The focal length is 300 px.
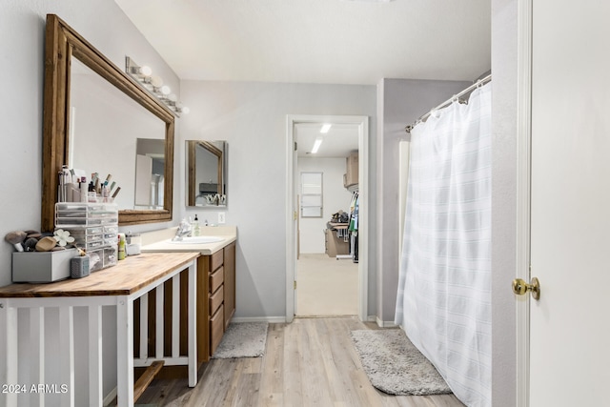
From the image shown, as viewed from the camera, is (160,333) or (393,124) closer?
(160,333)

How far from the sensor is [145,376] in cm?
168

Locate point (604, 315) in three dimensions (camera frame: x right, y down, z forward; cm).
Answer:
(70, 26, 69)

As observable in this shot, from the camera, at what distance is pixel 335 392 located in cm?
189

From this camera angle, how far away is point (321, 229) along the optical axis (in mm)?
7367

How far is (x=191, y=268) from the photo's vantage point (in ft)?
6.31

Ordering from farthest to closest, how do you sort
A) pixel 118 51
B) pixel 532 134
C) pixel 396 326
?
pixel 396 326
pixel 118 51
pixel 532 134

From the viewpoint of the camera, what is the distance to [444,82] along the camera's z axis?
2.94 m

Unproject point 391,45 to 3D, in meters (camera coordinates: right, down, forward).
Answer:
(0.66, -1.22, 2.30)

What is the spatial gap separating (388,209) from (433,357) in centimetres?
130

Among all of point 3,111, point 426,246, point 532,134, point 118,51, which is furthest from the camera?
point 426,246

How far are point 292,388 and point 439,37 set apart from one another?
8.71 feet

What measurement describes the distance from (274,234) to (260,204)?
1.09 ft

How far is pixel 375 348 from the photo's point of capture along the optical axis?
2.41m

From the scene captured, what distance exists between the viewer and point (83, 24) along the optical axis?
1.58 m

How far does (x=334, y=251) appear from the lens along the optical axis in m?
6.79

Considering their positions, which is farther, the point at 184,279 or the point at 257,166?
the point at 257,166

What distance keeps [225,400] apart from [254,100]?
8.29ft

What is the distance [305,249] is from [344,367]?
5.11 m

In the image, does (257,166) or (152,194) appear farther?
(257,166)

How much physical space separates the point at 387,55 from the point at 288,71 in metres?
0.88

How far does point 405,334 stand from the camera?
106 inches

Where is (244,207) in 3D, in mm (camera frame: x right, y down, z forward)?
(-609, 38, 3002)
